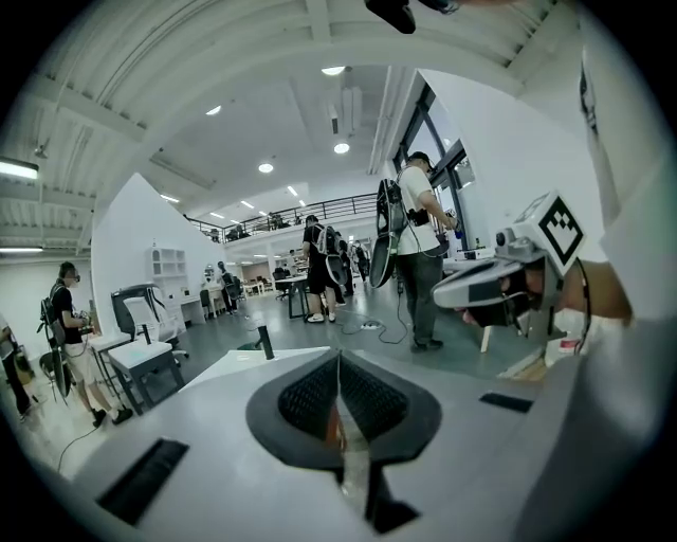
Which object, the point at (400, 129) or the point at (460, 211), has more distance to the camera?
point at (400, 129)
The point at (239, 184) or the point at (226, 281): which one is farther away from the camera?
point at (239, 184)
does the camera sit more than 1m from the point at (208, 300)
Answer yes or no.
Yes
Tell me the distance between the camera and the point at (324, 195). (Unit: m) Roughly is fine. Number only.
7.2
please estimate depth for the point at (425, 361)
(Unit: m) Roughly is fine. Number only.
1.2
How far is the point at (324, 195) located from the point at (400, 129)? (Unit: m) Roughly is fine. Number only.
4.4
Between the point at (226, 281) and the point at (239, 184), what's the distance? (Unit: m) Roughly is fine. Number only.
5.1
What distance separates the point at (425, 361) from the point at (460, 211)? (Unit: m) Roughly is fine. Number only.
3.1
